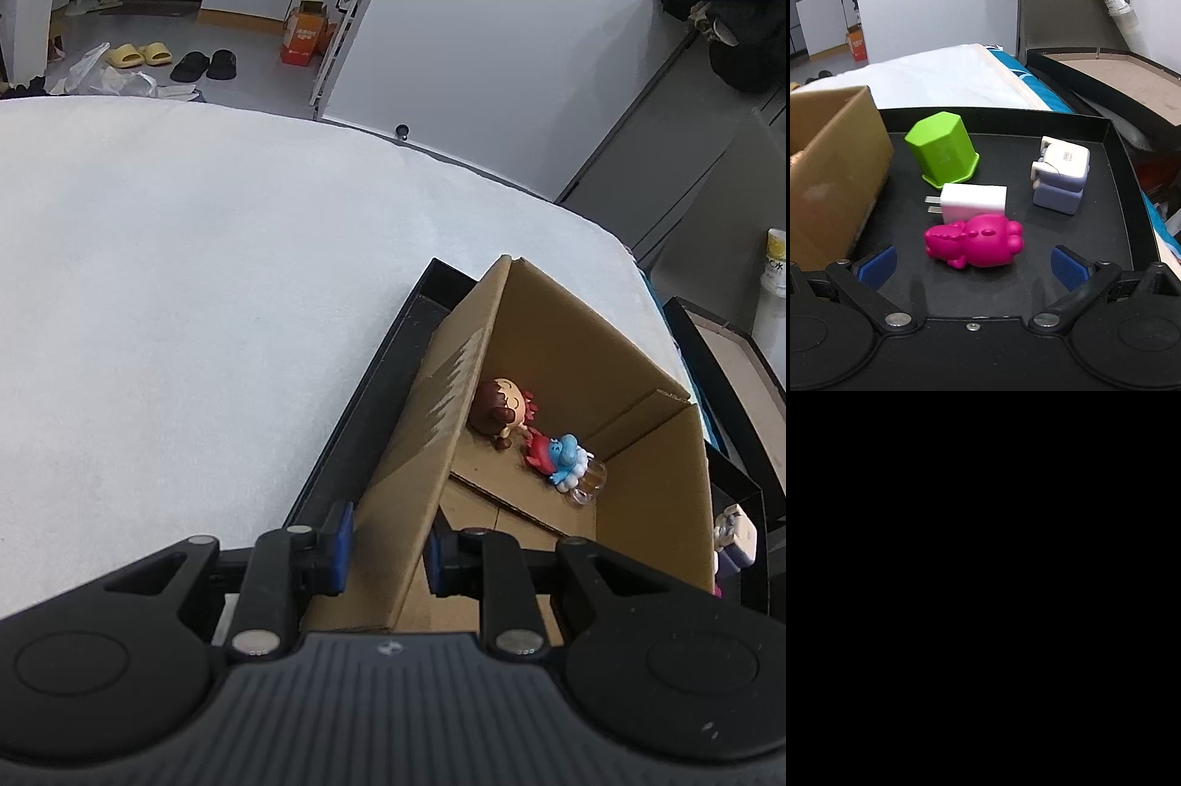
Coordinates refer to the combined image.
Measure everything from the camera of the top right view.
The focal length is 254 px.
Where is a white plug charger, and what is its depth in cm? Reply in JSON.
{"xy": [974, 199], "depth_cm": 17.2}
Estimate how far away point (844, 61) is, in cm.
180.6
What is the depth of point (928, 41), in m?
1.26
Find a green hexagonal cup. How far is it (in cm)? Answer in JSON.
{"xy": [942, 150], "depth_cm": 19.8}
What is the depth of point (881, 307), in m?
0.06
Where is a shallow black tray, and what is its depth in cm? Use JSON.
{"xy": [1119, 166], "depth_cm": 21.3}
